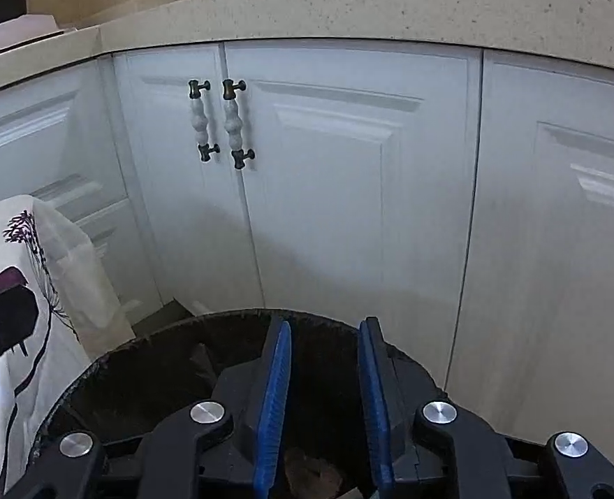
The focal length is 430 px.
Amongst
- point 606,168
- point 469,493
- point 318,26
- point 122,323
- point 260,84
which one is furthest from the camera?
point 122,323

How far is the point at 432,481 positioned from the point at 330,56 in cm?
39.4

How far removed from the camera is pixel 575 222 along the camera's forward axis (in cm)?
29.2

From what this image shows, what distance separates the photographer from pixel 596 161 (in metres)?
0.26

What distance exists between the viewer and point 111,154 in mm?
827

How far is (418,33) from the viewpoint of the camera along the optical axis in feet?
0.96

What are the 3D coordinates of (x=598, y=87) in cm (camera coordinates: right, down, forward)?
(19.7, -10.8, 22.9)

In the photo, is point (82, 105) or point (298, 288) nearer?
point (298, 288)

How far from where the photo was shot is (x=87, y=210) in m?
0.83

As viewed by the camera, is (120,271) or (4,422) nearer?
(4,422)

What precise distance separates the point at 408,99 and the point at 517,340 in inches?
9.97

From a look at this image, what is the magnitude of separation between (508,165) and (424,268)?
0.15m

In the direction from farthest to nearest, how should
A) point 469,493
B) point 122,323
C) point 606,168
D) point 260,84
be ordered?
1. point 122,323
2. point 260,84
3. point 606,168
4. point 469,493

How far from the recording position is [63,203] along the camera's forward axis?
78.1cm

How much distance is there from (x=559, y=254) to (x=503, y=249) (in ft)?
0.17

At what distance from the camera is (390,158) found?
401 mm

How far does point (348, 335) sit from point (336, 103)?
233 mm

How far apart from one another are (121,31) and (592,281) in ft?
2.55

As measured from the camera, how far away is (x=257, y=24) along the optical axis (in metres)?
0.41

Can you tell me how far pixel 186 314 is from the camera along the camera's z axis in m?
1.11

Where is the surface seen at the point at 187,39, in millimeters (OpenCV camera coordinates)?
(-163, -279, 514)

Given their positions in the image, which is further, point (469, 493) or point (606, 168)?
point (606, 168)

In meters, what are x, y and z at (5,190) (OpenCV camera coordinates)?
(-0.580, -0.103, 0.674)
